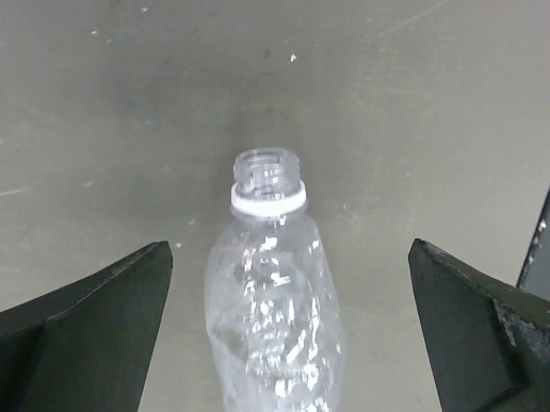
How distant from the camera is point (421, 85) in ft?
0.60

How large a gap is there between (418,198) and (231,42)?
0.387 feet

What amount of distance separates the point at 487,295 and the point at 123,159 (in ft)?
0.54

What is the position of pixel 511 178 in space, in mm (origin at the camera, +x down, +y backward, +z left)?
(-14, -206, -119)

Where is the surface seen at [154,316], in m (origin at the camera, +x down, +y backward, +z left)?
(0.036, -0.135, 0.039)

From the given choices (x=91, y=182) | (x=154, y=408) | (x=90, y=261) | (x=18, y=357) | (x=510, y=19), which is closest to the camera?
(x=18, y=357)

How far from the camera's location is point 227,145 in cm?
19.6

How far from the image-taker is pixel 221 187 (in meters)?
0.21

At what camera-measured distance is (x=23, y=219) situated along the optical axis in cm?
21.3

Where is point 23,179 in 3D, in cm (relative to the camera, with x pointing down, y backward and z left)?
(-1.3, -20.3, 12.1)

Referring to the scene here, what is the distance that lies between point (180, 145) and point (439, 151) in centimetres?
12.4

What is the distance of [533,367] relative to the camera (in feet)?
0.24

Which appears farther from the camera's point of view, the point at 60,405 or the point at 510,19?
the point at 510,19

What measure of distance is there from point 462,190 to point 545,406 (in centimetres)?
15.4

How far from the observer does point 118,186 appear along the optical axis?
20.5 cm

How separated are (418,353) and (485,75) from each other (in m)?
0.17

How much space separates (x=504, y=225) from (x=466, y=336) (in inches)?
5.60

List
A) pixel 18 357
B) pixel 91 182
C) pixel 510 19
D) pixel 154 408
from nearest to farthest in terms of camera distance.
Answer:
pixel 18 357, pixel 510 19, pixel 91 182, pixel 154 408

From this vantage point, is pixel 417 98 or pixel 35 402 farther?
pixel 417 98

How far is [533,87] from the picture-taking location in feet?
0.61

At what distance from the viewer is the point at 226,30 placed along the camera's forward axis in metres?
0.17

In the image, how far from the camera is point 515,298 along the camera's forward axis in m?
0.09

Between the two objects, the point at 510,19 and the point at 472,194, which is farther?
the point at 472,194
